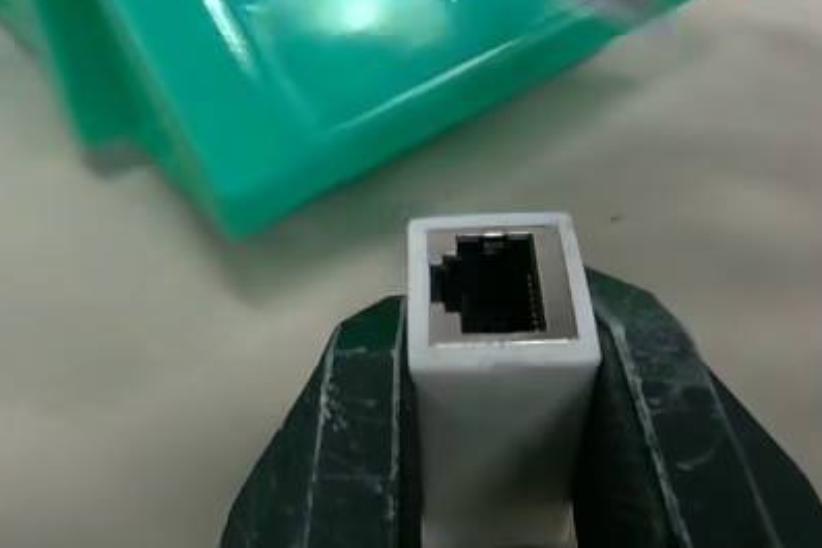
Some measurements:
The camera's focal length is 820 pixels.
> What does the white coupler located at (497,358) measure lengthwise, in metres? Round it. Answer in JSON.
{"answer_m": 0.04}
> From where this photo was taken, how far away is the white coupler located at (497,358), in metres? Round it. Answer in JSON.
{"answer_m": 0.07}
